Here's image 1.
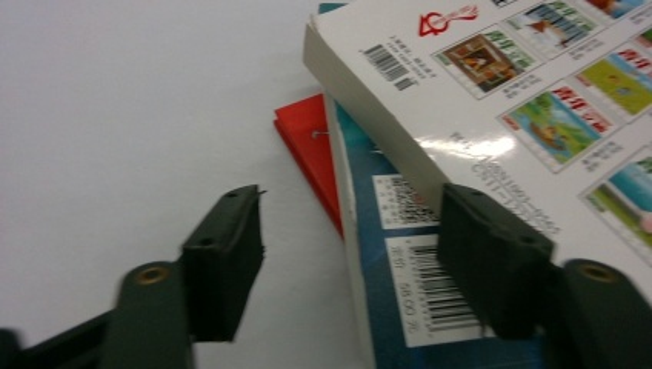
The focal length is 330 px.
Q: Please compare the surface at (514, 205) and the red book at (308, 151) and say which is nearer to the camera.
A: the surface at (514, 205)
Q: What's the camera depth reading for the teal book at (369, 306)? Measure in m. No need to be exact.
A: 0.10m
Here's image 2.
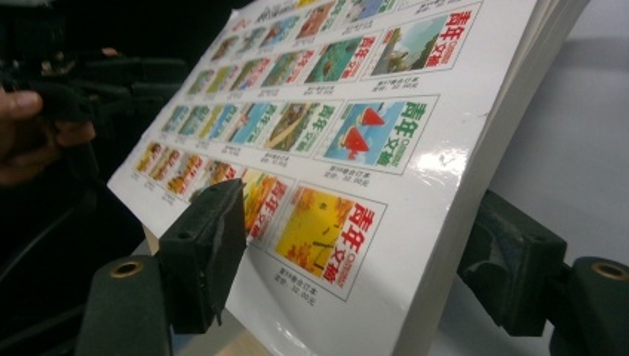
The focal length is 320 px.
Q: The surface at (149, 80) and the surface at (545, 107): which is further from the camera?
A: the surface at (149, 80)
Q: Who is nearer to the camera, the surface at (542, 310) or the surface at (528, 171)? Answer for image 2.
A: the surface at (542, 310)
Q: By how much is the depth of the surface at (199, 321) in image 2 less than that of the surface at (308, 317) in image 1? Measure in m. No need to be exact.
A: 0.07m
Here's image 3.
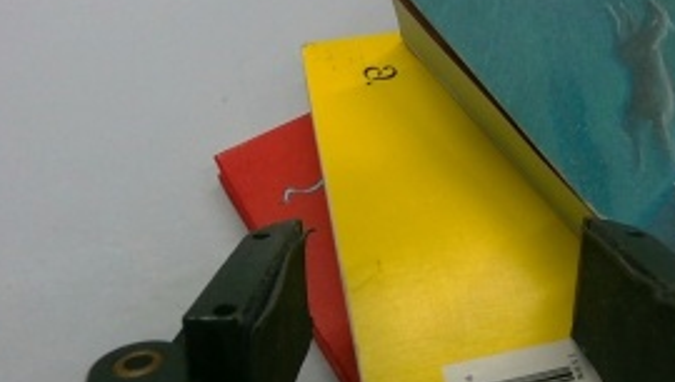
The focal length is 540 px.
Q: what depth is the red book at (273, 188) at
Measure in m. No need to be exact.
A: 0.15m
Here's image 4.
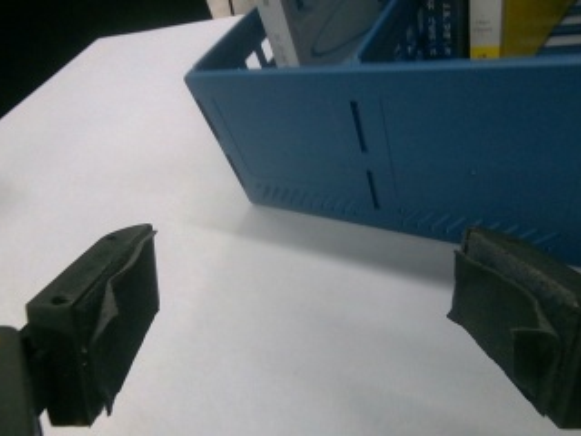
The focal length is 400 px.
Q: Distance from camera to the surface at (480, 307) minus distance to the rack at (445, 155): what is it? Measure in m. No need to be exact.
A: -0.06m
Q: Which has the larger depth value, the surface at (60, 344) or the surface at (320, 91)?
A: the surface at (320, 91)
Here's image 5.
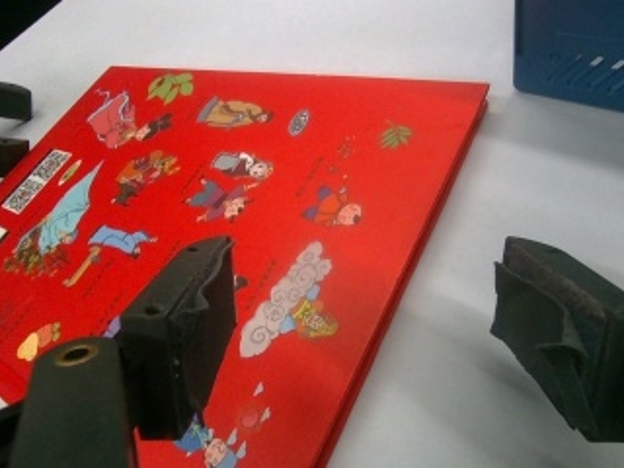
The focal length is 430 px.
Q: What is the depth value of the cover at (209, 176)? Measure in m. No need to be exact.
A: 0.19m
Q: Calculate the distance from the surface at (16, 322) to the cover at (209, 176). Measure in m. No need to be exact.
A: 0.11m
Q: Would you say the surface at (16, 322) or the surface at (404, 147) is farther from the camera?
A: the surface at (16, 322)
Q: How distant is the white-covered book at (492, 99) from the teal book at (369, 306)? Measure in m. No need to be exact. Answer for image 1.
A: 0.09m
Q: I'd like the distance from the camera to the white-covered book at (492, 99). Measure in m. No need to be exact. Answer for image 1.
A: 0.12m
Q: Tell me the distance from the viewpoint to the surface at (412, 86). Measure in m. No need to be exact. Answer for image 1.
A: 0.12m
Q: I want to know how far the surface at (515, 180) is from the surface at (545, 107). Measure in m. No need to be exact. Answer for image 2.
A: 0.04m
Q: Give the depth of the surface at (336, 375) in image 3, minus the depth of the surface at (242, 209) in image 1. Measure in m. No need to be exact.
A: 0.05m
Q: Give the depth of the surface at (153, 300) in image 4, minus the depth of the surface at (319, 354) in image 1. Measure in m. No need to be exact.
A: -0.04m
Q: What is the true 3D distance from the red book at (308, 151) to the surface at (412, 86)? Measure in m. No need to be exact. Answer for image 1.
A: 0.06m
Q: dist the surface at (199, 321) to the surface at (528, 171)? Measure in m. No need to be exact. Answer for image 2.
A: 0.13m
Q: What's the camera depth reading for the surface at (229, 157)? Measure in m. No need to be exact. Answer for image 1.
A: 0.17m
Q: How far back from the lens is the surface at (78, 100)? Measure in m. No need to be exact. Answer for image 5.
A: 0.29m
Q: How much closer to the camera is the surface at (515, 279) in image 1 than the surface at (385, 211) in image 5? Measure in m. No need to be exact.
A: 0.08m
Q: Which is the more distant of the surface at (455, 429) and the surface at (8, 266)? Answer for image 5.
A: the surface at (8, 266)
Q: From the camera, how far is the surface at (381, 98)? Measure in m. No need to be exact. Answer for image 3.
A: 0.14m
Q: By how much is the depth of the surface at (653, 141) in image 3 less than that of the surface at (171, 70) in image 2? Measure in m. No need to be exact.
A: 0.23m
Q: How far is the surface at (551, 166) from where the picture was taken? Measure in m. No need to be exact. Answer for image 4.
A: 0.13m
